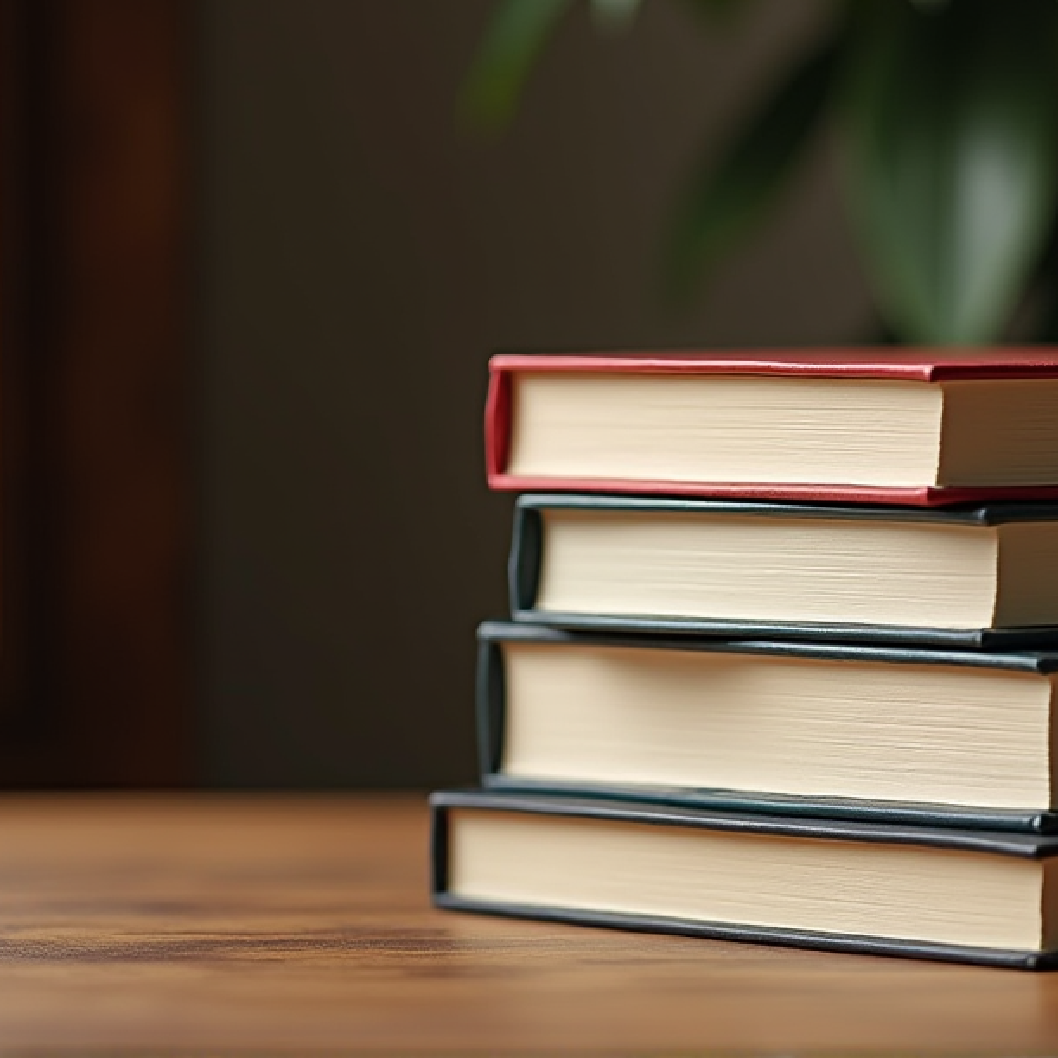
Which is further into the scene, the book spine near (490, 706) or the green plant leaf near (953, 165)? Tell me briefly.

The green plant leaf is deeper.

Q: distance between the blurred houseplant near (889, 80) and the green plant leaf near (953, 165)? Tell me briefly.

Approximately 0.06 m.

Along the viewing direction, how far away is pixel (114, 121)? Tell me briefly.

Pixel (114, 121) sits about 2.05 m away.

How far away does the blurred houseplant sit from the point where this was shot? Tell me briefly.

It's roughly 1.67 m from the lens.

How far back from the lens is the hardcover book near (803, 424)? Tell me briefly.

1.03 m or so.

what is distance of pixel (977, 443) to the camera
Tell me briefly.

Around 1.02 m.

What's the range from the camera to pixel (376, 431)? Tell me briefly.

Depth: 2.19 m.

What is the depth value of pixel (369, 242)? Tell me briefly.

Roughly 2.18 m.

